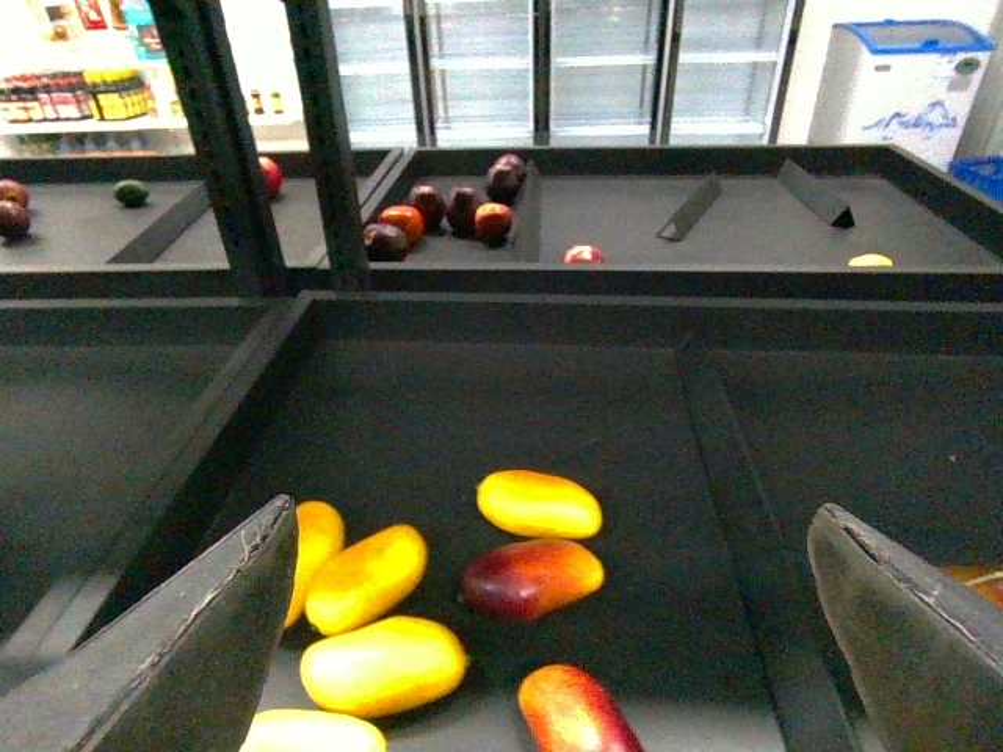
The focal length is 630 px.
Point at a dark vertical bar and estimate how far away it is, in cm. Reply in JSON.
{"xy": [190, 24], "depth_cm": 70.6}
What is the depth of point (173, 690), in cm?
6.8
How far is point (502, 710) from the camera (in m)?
0.453
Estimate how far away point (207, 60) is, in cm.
73.4
